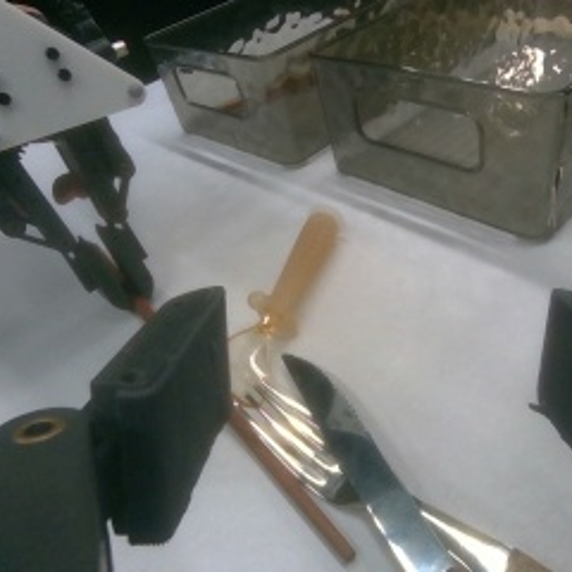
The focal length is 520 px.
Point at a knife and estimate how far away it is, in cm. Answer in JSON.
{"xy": [418, 546], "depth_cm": 16.3}
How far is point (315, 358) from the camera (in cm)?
22.9
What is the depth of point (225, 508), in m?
0.185
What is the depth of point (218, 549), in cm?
17.5
